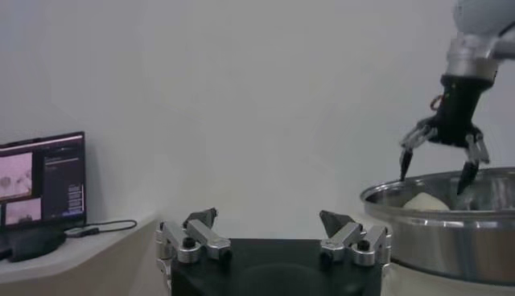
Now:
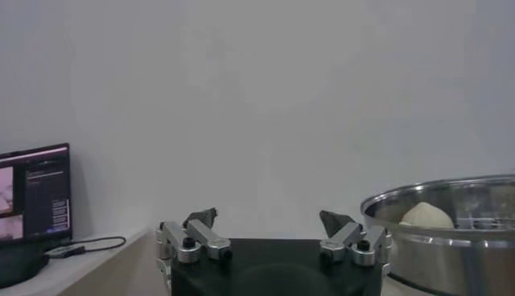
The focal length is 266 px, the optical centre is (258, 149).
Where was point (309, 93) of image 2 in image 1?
[316, 87]
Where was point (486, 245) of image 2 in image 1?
[478, 226]
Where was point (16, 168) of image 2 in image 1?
[35, 154]
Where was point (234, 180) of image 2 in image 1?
[241, 170]
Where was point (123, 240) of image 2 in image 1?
[134, 223]
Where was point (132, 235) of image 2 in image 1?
[142, 219]
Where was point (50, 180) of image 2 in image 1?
[66, 166]
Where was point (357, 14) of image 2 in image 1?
[365, 11]
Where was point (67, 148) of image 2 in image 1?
[82, 136]
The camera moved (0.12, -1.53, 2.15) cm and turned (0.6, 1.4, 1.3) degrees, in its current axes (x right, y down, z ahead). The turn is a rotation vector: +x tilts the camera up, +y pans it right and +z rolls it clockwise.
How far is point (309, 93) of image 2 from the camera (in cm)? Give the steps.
In image 1: (316, 87)
Lens distortion: small
Corrected for the turn = (316, 87) rotated by (-0.6, -1.4, -1.3) degrees = (308, 89)
Shift in y = 89 - 93 = -4 px, too small to triangulate
Depth: about 68.8 cm
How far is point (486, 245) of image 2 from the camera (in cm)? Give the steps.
In image 1: (478, 226)
Lens distortion: small
Corrected for the turn = (478, 226) rotated by (-0.6, -1.4, -1.3) degrees = (470, 223)
Shift in y = 223 - 245 = -22 px
Pixels from centre = 223 - 149 = 74 px
Depth = (focal length * move down - pixels from centre * move ahead) / shift = (266 * (-1.53) - 74 * 2.15) / (-22) = (-406.98 - 159.1) / (-22) = -566.08 / (-22) = 25.7 cm
